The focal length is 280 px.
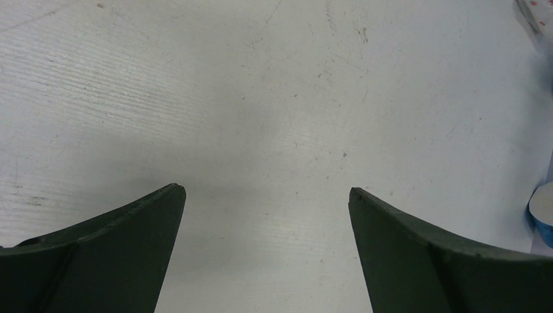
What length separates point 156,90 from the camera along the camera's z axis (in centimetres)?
20.3

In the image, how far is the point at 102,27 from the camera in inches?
7.18

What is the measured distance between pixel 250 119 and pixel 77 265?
18.4 centimetres

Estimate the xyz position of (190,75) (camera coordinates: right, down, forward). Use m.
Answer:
(-0.064, -0.064, 0.213)

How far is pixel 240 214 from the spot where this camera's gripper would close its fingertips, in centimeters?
10.5

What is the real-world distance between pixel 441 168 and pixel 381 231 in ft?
1.136

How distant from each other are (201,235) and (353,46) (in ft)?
0.769

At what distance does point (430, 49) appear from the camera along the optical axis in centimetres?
35.1

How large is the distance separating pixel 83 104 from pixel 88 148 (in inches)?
1.13

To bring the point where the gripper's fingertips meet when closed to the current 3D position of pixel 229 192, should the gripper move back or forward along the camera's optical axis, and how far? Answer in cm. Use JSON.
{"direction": "forward", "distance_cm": 8.9}

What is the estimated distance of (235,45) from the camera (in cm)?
22.8

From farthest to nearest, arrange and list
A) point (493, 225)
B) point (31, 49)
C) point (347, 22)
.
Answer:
1. point (493, 225)
2. point (347, 22)
3. point (31, 49)

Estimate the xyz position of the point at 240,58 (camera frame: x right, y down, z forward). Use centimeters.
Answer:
(-2.8, -8.3, 23.1)

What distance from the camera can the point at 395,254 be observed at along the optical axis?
0.092 metres

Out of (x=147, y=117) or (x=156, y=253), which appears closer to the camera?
(x=156, y=253)

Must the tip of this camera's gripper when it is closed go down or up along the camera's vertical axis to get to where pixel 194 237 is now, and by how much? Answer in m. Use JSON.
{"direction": "down", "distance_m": 0.045}

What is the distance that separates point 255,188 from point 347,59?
0.531 ft

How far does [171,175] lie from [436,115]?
34.0cm

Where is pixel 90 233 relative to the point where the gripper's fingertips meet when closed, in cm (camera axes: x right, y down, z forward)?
(-4.8, 0.5, -6.8)

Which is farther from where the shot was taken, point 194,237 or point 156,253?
point 194,237

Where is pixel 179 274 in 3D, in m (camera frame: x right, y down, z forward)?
(-0.076, 0.092, 0.225)

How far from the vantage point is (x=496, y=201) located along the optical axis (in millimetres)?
485

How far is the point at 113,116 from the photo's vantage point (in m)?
0.191

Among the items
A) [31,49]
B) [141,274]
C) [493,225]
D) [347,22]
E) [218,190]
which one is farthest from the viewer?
[493,225]

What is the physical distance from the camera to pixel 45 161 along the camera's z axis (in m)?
0.176

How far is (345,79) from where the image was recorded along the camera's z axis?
0.946ft

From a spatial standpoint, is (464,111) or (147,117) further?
(464,111)
